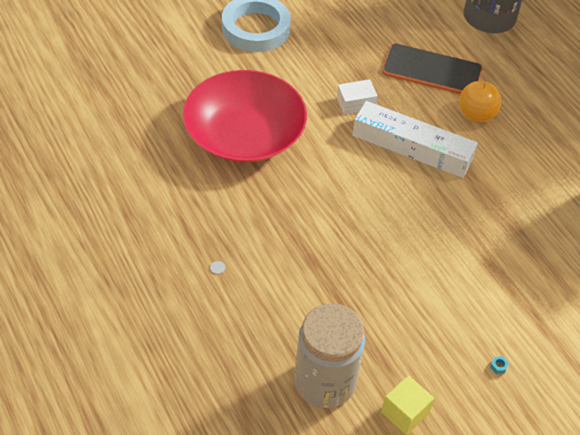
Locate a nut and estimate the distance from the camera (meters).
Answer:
(499, 361), 1.241 meters

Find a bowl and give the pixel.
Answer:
(245, 115)

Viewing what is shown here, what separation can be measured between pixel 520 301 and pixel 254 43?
57.8 centimetres

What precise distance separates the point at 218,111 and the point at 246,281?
0.982ft

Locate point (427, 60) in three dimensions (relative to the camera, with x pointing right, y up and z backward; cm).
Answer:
(21.5, 24.6, -156.2)

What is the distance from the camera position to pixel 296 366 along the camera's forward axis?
1171 mm

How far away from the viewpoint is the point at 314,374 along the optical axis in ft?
3.726

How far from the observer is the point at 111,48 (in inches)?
61.34

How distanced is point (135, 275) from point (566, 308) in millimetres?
562

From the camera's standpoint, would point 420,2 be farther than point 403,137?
Yes

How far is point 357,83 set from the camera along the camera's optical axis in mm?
1495

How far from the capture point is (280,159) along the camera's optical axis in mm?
1434

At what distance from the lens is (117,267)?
1306 millimetres

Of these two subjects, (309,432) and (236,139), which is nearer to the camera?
(309,432)

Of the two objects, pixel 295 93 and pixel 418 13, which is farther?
pixel 418 13

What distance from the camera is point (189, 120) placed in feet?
4.688

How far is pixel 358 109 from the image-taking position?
4.898 feet

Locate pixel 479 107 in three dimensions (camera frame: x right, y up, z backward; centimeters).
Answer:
(27.7, 16.0, -145.6)

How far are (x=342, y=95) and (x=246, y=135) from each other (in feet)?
0.511
